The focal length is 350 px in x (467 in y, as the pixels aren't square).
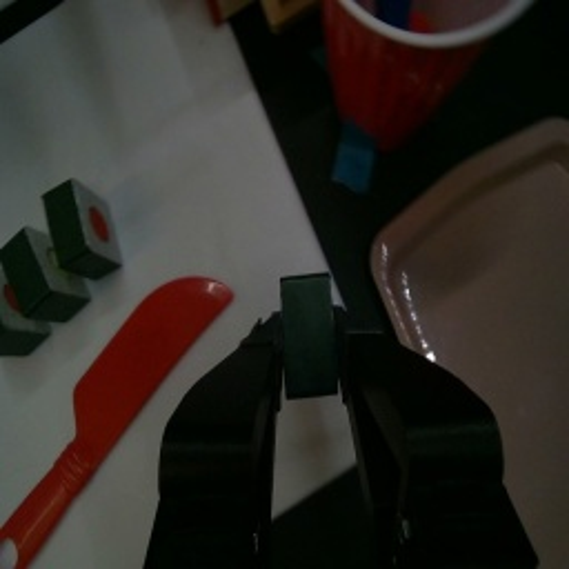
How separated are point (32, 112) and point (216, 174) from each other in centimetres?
14.3

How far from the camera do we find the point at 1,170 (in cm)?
24.6

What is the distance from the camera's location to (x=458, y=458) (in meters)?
0.070

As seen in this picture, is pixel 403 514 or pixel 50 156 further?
pixel 50 156

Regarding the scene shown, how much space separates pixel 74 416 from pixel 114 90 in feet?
0.561

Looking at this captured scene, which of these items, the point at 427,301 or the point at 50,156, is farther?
the point at 50,156

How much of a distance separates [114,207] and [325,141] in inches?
5.83

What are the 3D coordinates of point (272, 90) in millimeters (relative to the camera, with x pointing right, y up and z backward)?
(-10, 100, -237)

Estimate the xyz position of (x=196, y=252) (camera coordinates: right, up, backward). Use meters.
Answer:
(-0.060, 0.016, -0.230)

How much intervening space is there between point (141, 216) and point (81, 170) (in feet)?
0.172

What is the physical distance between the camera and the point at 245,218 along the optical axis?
9.04 inches

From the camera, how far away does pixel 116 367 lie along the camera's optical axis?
22.6 centimetres

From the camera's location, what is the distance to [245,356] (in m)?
0.103

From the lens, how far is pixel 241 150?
9.24 inches

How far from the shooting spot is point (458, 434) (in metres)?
0.071

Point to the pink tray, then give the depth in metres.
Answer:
(501, 247), 0.217 metres

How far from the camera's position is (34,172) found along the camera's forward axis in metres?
0.244
